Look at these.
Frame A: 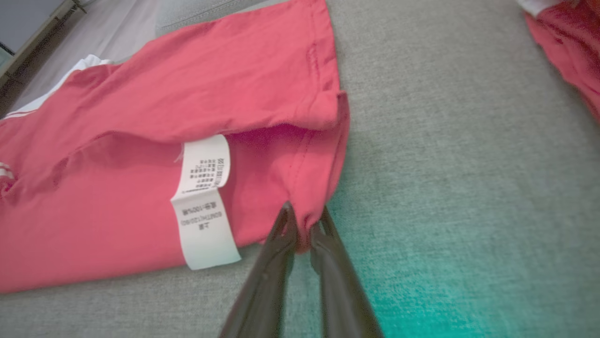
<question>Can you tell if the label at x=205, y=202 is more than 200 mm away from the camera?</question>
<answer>no</answer>
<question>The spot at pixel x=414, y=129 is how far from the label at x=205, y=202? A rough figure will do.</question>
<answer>approx. 104 mm</answer>
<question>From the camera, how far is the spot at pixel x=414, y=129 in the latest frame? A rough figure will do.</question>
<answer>approx. 112 mm</answer>
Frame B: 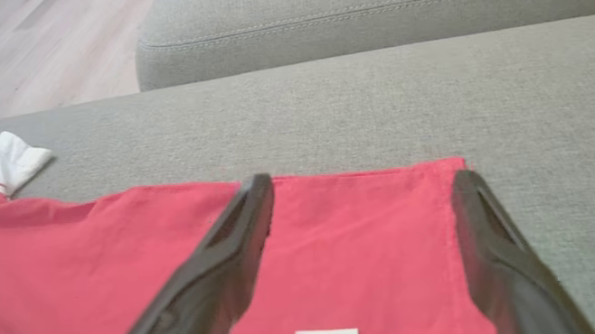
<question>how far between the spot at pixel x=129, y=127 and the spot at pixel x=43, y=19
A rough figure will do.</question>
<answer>approx. 1578 mm</answer>
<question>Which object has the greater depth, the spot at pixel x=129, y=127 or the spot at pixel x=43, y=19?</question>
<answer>the spot at pixel x=43, y=19</answer>
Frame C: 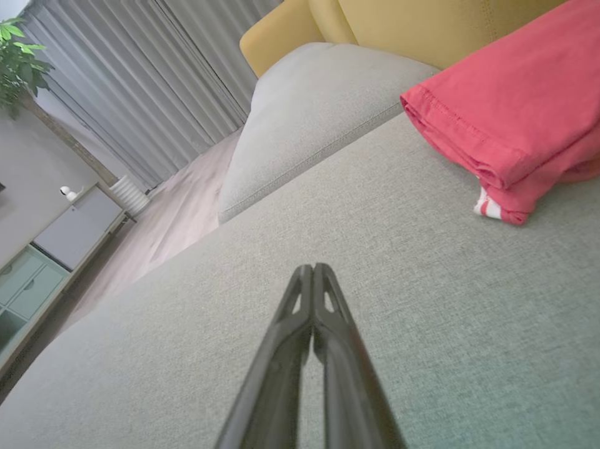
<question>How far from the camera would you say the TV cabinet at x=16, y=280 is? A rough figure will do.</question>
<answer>approx. 1853 mm</answer>
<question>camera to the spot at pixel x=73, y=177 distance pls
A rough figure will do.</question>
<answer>approx. 3044 mm</answer>
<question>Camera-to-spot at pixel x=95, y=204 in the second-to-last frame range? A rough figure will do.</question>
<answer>approx. 264 mm</answer>
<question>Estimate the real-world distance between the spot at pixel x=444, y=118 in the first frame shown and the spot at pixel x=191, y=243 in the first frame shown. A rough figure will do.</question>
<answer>approx. 132 mm</answer>
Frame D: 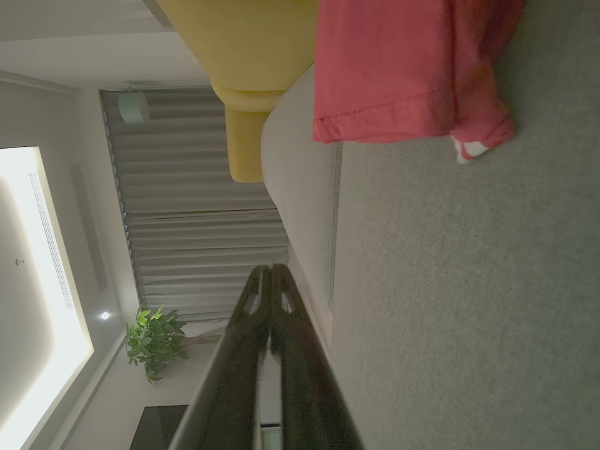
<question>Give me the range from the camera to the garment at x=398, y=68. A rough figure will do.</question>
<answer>approx. 155 mm</answer>
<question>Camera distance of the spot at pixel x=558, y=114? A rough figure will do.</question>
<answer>approx. 122 mm</answer>
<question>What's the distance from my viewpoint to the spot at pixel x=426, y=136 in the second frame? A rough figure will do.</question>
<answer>approx. 237 mm</answer>
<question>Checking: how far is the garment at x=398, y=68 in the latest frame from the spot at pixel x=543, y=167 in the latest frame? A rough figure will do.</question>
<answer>approx. 75 mm</answer>
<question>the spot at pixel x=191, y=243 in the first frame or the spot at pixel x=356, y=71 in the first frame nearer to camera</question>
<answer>the spot at pixel x=191, y=243 in the first frame</answer>
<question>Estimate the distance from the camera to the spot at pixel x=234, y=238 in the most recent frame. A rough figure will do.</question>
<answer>approx. 3897 mm</answer>
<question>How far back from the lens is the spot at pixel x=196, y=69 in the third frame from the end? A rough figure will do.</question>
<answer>approx. 501 mm</answer>
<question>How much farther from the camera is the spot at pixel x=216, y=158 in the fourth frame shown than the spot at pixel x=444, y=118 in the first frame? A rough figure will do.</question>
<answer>3488 mm</answer>
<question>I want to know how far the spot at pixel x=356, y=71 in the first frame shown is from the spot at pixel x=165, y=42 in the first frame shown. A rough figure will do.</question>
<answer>approx. 187 mm</answer>
